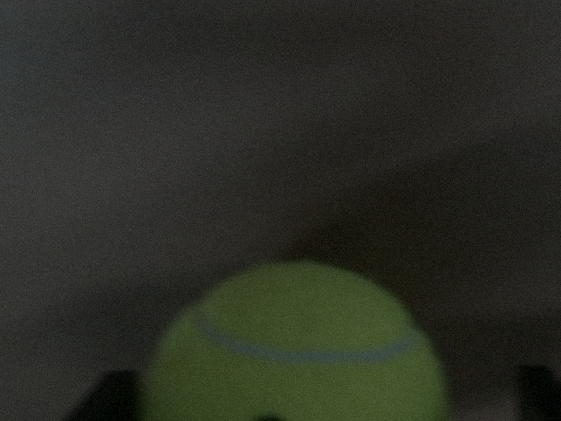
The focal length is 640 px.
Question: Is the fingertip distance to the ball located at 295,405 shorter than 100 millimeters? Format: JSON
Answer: {"value": true}

